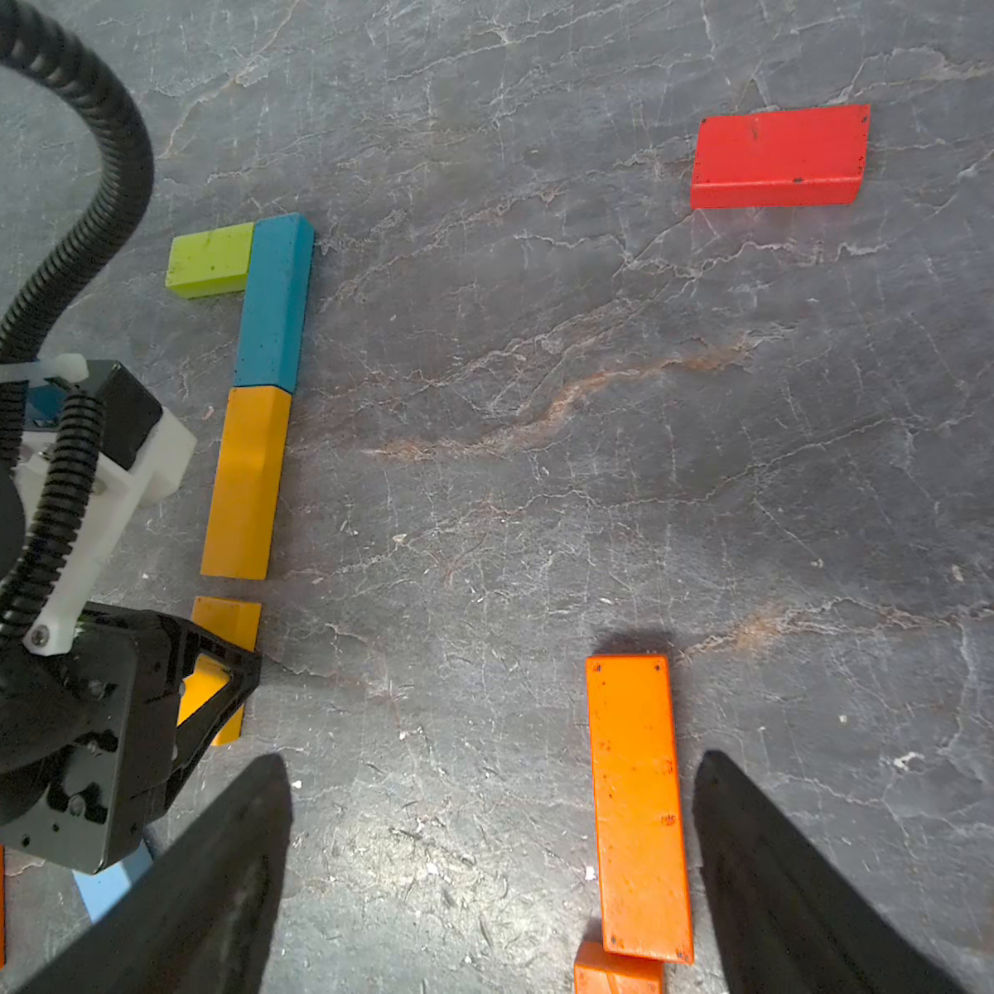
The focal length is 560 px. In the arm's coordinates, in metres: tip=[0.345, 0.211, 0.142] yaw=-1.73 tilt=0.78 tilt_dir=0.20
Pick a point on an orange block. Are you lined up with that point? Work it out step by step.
Orange block: pixel (647, 916)
Spot straight below the gripper: (602, 714)
Offset right in the image ≈ 0.012 m
Offset up in the image ≈ -0.060 m
Image right, in the arm's axes = (cos(yaw), sin(yaw)) = (cos(-1.73), sin(-1.73)) = (-0.159, -0.987)
Image up, in the arm's axes = (-sin(yaw), cos(yaw)) = (0.987, -0.159)
Move = offset right × image right + offset up × image up = 0.012 × (-0.159, -0.987) + (-0.060) × (0.987, -0.159) = (-0.061, -0.002) m
Target = tip + move = (0.345, 0.211) + (-0.061, -0.002) = (0.284, 0.209) m
Distance to move = √((-0.061)² + (-0.002)²) = 0.061 m
Lined up (within 0.02 m)? 0.061 ≥ 0.02, so no
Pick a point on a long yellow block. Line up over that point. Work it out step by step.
Long yellow block: pixel (260, 405)
Spot straight below the gripper: (602, 714)
Offset right in the image ≈ -0.166 m
Offset up in the image ≈ 0.131 m
Image right, in the arm's axes = (cos(yaw), sin(yaw)) = (cos(-1.73), sin(-1.73)) = (-0.159, -0.987)
Image up, in the arm's axes = (-sin(yaw), cos(yaw)) = (0.987, -0.159)
Move = offset right × image right + offset up × image up = -0.166 × (-0.159, -0.987) + 0.131 × (0.987, -0.159) = (0.156, 0.143) m
Target = tip + move = (0.345, 0.211) + (0.156, 0.143) = (0.501, 0.354) m
Distance to move = √(0.156² + 0.143²) = 0.212 m
Already lined up (within 0.02 m)? 0.212 ≥ 0.02, so no
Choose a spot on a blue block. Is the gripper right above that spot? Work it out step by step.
Blue block: pixel (282, 236)
Spot straight below the gripper: (602, 714)
Offset right in the image ≈ -0.158 m
Offset up in the image ≈ 0.218 m
Image right, in the arm's axes = (cos(yaw), sin(yaw)) = (cos(-1.73), sin(-1.73)) = (-0.159, -0.987)
Image up, in the arm's axes = (-sin(yaw), cos(yaw)) = (0.987, -0.159)
Move = offset right × image right + offset up × image up = -0.158 × (-0.159, -0.987) + 0.218 × (0.987, -0.159) = (0.240, 0.121) m
Target = tip + move = (0.345, 0.211) + (0.240, 0.121) = (0.585, 0.332) m
Distance to move = √(0.240² + 0.121²) = 0.269 m
Lined up (within 0.02 m)? 0.269 ≥ 0.02, so no
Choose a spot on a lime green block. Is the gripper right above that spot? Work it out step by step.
Lime green block: pixel (210, 257)
Spot straight below the gripper: (602, 714)
Offset right in the image ≈ -0.208 m
Offset up in the image ≈ 0.219 m
Image right, in the arm's axes = (cos(yaw), sin(yaw)) = (cos(-1.73), sin(-1.73)) = (-0.159, -0.987)
Image up, in the arm's axes = (-sin(yaw), cos(yaw)) = (0.987, -0.159)
Move = offset right × image right + offset up × image up = -0.208 × (-0.159, -0.987) + 0.219 × (0.987, -0.159) = (0.249, 0.170) m
Target = tip + move = (0.345, 0.211) + (0.249, 0.170) = (0.594, 0.381) m
Distance to move = √(0.249² + 0.170²) = 0.301 m
Lined up (within 0.02 m)? 0.301 ≥ 0.02, so no
